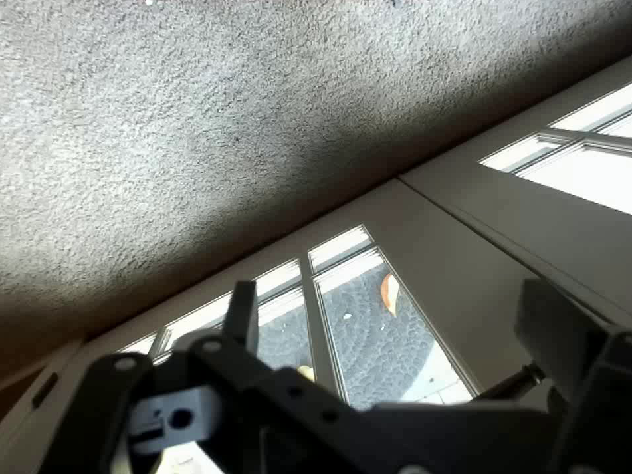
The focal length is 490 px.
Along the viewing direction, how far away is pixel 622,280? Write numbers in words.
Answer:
fifty-two centimetres
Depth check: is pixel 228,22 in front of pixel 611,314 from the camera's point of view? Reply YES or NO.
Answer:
NO
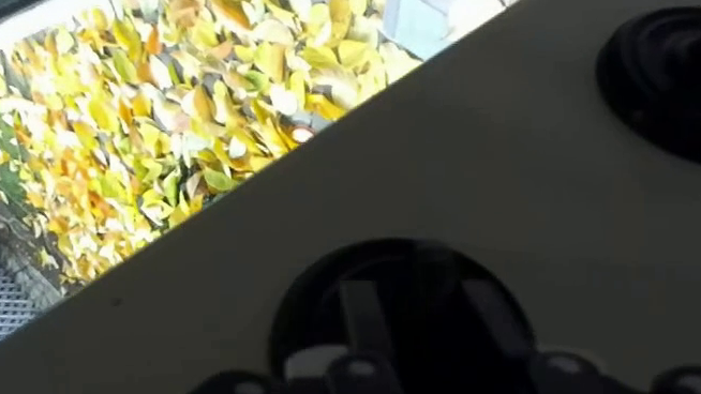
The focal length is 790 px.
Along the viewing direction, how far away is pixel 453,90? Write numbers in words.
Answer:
twenty-six centimetres
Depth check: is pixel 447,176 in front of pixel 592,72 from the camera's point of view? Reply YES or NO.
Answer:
YES
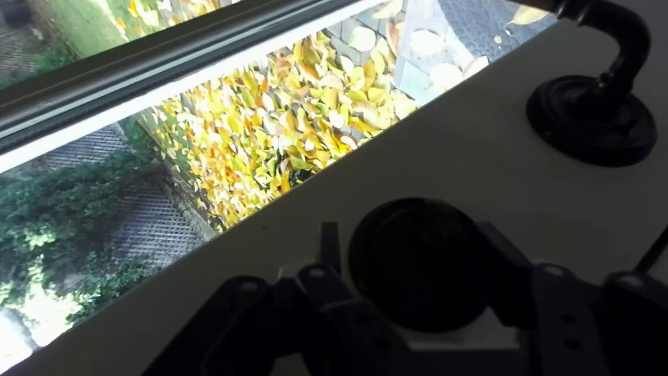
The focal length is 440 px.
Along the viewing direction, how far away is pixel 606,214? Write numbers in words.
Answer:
twenty-two centimetres
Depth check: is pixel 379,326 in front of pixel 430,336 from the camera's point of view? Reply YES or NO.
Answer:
YES
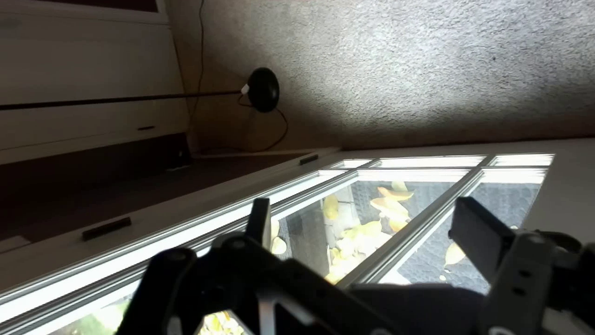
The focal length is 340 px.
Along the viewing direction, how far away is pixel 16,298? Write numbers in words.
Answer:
fifty-two centimetres
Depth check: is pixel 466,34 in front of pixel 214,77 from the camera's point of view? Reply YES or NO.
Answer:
YES
